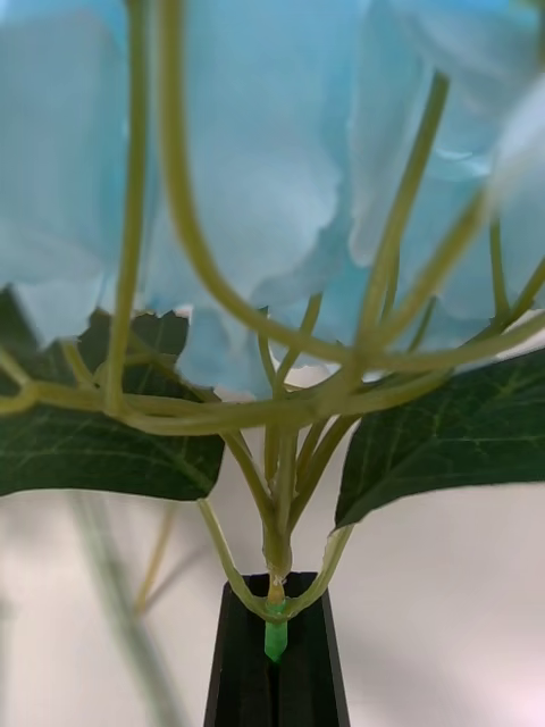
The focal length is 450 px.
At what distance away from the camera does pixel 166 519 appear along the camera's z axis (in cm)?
17.1

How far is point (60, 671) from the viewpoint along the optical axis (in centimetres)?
19.0

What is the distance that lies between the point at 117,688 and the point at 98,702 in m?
0.013

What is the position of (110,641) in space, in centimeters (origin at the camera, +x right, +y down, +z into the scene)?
(-6.3, 11.2, 17.8)

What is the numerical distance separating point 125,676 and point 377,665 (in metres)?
0.104

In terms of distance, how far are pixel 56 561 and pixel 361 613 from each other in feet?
0.455

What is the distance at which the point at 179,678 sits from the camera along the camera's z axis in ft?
0.531

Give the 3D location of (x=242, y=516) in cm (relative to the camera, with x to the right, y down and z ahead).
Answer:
(-0.8, 5.2, 15.3)

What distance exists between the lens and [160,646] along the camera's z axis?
0.548 ft

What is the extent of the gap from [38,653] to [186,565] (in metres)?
0.097

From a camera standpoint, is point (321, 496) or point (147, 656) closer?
point (321, 496)

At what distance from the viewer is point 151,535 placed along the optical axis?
0.174 m

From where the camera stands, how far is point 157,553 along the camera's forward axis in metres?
0.172

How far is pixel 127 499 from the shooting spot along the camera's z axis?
0.593ft

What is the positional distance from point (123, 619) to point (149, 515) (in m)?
0.044

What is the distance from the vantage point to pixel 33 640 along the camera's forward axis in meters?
0.200

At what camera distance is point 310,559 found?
0.143 m

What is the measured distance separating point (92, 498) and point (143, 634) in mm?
58

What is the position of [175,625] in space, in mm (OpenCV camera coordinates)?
(-34, 97, 165)

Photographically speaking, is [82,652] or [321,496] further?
[82,652]
